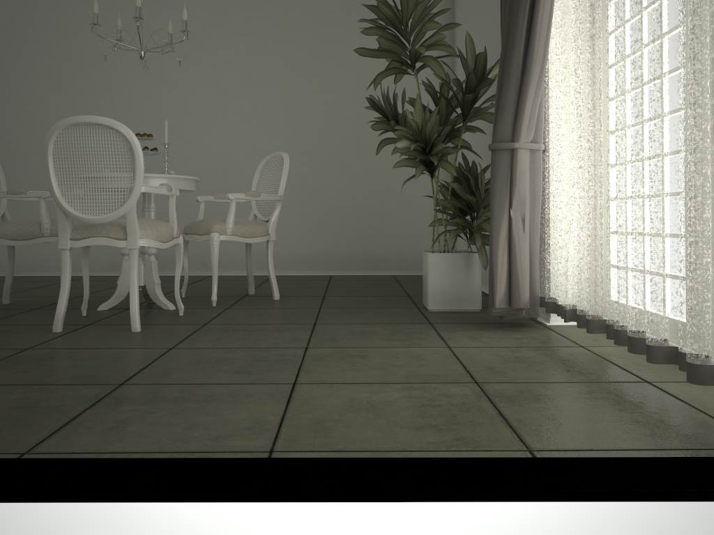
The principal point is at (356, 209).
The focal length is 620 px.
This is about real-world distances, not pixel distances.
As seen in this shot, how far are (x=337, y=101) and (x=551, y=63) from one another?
3.49 meters

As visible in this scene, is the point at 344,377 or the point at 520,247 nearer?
the point at 344,377

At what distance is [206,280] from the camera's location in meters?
5.70

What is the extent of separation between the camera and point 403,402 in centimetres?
187

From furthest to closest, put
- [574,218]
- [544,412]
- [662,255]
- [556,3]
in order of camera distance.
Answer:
[556,3] > [574,218] > [662,255] > [544,412]

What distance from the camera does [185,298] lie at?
4372mm

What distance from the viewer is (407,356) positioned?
250cm

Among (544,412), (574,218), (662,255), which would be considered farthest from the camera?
(574,218)

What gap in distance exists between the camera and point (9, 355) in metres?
2.52

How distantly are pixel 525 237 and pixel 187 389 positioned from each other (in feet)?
5.94

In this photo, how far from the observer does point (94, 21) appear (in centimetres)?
379

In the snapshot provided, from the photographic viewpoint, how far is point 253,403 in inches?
73.0

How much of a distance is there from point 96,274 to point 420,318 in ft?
13.4

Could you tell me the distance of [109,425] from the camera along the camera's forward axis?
165 centimetres

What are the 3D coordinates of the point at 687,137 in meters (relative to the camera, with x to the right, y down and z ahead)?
(0.98, -0.21, 1.83)

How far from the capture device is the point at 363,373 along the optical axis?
2.23 meters

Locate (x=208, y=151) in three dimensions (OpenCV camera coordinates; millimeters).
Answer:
(-1507, -589, 6259)

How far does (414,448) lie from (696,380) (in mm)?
832

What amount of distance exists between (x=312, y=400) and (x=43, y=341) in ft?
5.24

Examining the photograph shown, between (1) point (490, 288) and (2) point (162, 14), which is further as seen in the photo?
(2) point (162, 14)

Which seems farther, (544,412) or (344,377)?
(344,377)

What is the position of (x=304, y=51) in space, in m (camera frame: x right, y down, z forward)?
(-0.54, -1.62, 6.29)

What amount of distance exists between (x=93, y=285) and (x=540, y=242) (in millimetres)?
3803
